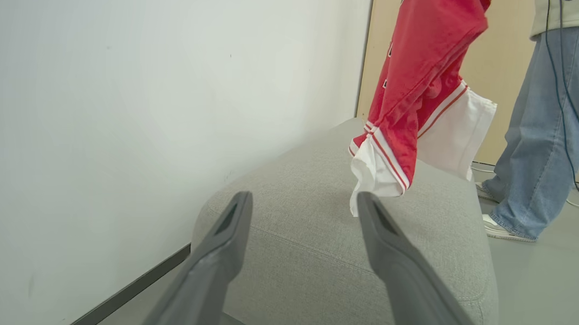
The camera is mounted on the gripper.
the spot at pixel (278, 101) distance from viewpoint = 112.0 cm
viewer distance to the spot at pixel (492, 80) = 144.4 cm
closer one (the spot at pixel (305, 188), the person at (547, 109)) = The spot at pixel (305, 188)
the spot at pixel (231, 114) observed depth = 89.7 cm
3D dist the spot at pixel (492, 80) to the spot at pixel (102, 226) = 191.9 cm
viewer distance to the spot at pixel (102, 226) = 62.5 cm
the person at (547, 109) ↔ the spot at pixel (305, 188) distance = 79.3 cm
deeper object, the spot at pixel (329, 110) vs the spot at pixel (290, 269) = The spot at pixel (329, 110)
